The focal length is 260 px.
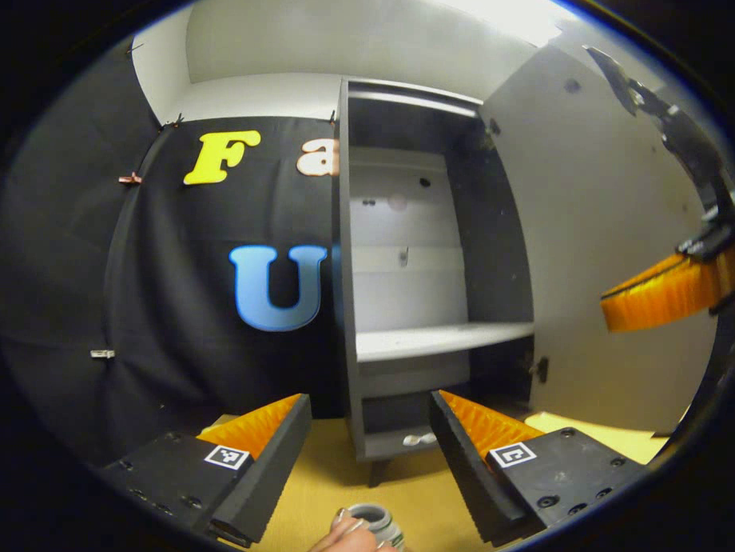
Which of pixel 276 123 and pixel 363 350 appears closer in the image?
pixel 363 350

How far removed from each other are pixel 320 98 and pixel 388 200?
102.8 cm

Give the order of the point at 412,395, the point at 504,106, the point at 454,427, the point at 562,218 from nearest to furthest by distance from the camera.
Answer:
1. the point at 454,427
2. the point at 562,218
3. the point at 504,106
4. the point at 412,395

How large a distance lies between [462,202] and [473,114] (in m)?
0.291

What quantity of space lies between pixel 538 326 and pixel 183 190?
116.1cm

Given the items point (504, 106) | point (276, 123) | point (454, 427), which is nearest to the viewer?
point (454, 427)

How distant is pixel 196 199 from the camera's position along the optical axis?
28.81 inches

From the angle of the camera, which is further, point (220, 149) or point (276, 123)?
point (276, 123)

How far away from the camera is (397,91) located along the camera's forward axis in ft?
1.533

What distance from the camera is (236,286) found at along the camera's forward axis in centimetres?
72.7

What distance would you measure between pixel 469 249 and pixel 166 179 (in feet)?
3.677

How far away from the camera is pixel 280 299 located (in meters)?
0.759

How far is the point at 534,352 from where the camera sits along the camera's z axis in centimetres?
41.1

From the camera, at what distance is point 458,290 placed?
68.8cm

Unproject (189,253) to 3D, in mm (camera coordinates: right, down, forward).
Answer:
(-588, -85, 696)

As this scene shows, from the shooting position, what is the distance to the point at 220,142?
803mm

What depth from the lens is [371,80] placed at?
44.0 cm

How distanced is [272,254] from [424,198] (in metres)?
0.514

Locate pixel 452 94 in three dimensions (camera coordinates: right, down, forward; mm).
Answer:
(223, -538, 482)

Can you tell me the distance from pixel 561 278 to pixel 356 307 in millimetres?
464

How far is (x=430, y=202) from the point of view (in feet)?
2.341

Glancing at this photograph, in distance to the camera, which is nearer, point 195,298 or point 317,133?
point 195,298

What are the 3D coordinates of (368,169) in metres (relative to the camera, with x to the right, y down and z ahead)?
(0.004, -0.359, 0.699)
